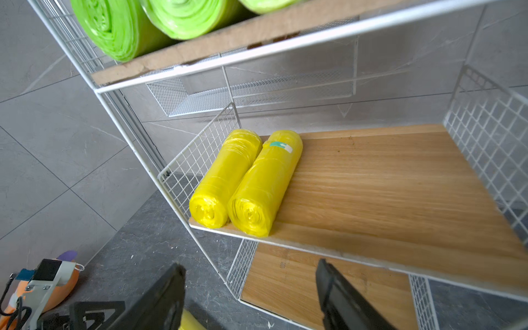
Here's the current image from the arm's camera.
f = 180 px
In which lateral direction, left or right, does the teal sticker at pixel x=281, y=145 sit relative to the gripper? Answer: Right.
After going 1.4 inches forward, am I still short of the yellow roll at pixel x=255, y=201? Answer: Yep.
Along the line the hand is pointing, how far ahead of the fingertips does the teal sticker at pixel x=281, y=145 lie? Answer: 15 centimeters.
